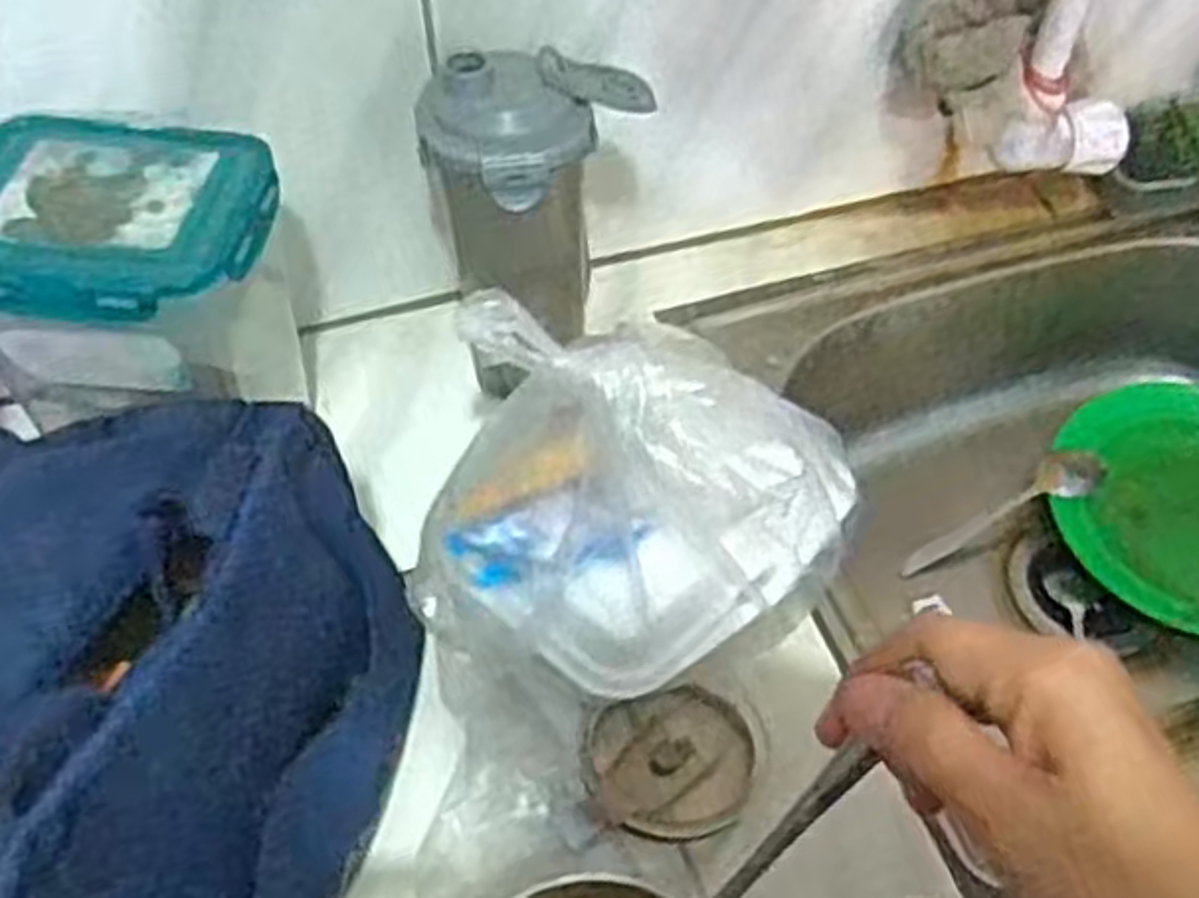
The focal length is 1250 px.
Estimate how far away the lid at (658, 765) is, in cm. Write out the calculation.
Edges: (581, 761), (757, 761)
Physical span ≈ 8.0 cm
Span in the image = 757 − 581 = 176 px
Distance from the camera = focal length × physical span / span in the image = 1250 × 8.0 / 176 = 56.8 cm
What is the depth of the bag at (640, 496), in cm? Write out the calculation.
Edges: (429, 510), (856, 510)
Physical span ≈ 19.5 cm
Span in the image = 856 − 429 = 427 px
Distance from the camera = focal length × physical span / span in the image = 1250 × 19.5 / 427 = 57.1 cm
